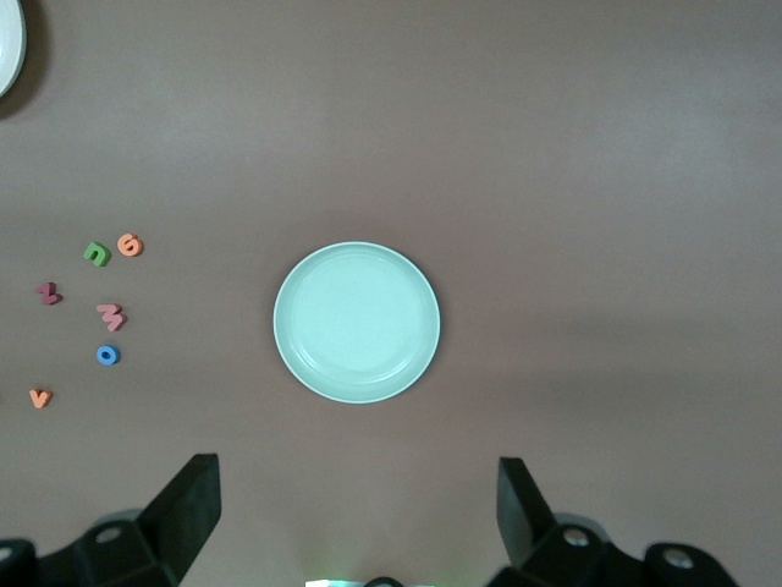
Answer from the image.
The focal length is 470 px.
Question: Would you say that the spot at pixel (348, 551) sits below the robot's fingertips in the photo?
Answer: yes

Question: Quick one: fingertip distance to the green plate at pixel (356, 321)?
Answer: about 421mm

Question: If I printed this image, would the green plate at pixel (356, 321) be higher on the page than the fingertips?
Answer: yes

